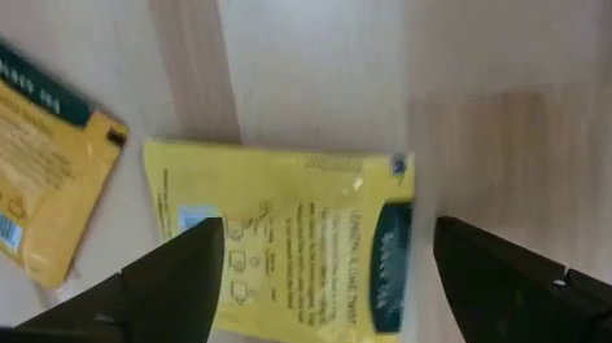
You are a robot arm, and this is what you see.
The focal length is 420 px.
the yellow packet at (314, 207) camera range:
11.3 centimetres
the yellow packet at (314, 207) alignment move from the gripper axis:
0.6 centimetres left; 0.6 centimetres up
